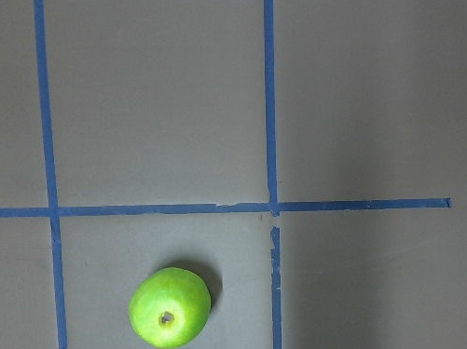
Estimate how far from the lens the green apple is. Give it in cm. Digits only.

42.3

What's the minimum gripper opening that fits around the green apple in cm? Digits only.

7.9

